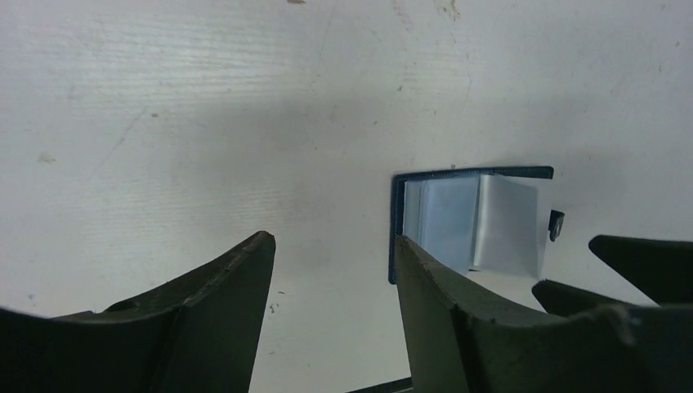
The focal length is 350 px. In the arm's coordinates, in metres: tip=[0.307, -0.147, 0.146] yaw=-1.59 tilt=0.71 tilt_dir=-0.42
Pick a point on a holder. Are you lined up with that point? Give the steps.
Holder: pixel (457, 217)
Spot straight below the gripper: (283, 182)
Gap right in the picture: about 0.151 m
Gap up in the picture: about -0.037 m
Picture right, in the arm's axes = (cos(yaw), sin(yaw)) = (cos(-1.59), sin(-1.59)) = (-0.019, -1.000)
Picture up, in the arm's axes = (-sin(yaw), cos(yaw)) = (1.000, -0.019)
Move = gap right * picture right + gap up * picture up = 0.151 * (-0.019, -1.000) + (-0.037) * (1.000, -0.019) = (-0.040, -0.150) m
New position = tip + move = (0.307, -0.147) + (-0.040, -0.150) = (0.267, -0.297) m
Distance to move = sqrt((-0.040)^2 + (-0.150)^2) = 0.155 m
Lined up (within 0.02 m)? 0.155 >= 0.02, so no
